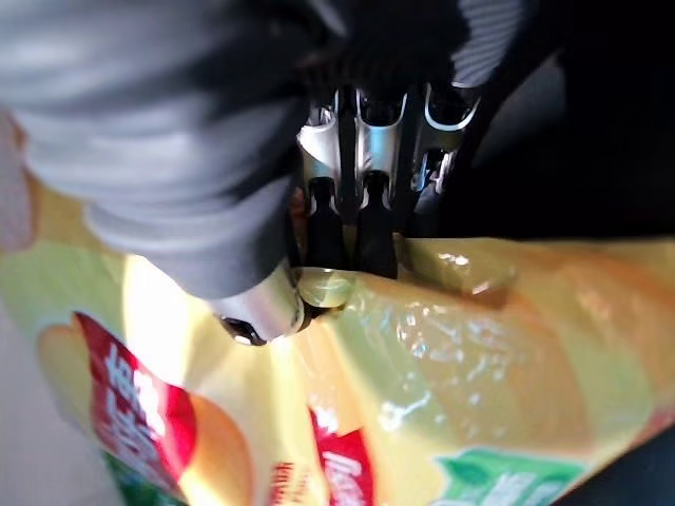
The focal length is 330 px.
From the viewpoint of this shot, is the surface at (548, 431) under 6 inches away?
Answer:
yes
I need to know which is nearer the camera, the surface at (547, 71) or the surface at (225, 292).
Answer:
surface at (225, 292)
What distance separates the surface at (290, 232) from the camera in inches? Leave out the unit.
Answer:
3.7
